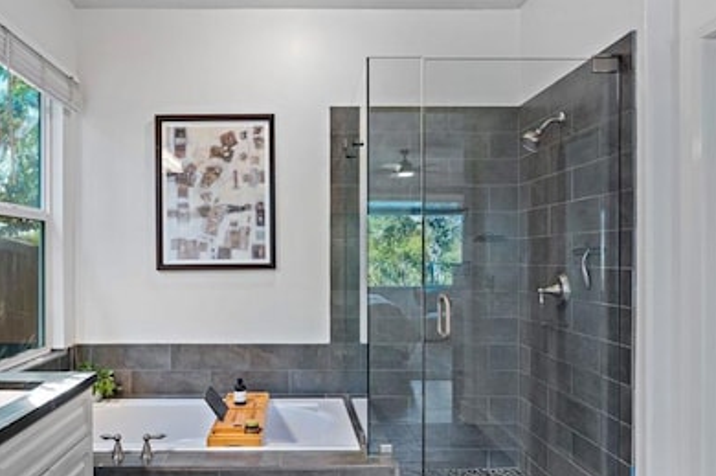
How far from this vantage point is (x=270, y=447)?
2524 millimetres

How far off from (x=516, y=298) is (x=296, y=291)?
3.96 feet

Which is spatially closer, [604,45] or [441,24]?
[604,45]

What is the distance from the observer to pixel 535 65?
338 cm

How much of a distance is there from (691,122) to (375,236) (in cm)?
139

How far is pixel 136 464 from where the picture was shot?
228 centimetres

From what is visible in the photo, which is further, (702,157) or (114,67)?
(114,67)

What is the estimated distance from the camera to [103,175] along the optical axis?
3.43m

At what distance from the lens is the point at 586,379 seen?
9.45 ft

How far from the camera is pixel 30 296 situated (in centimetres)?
300

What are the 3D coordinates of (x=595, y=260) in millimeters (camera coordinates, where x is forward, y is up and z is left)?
(2855, -104, -1039)

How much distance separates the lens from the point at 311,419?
10.5 ft

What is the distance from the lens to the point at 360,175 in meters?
3.36

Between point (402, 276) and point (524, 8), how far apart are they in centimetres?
176

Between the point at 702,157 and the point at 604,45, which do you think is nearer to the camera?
the point at 702,157

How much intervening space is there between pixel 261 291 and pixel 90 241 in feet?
3.39

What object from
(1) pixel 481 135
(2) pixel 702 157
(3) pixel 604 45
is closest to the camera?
(2) pixel 702 157

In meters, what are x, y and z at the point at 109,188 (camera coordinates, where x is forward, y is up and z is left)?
(3.43, 0.29, 1.45)

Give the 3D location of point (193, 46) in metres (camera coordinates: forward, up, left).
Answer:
(3.50, 1.10, 0.95)

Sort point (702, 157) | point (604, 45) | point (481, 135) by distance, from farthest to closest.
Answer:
point (481, 135), point (604, 45), point (702, 157)

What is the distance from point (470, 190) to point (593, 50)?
854 mm

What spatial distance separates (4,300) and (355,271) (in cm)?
180

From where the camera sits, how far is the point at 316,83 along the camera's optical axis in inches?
141
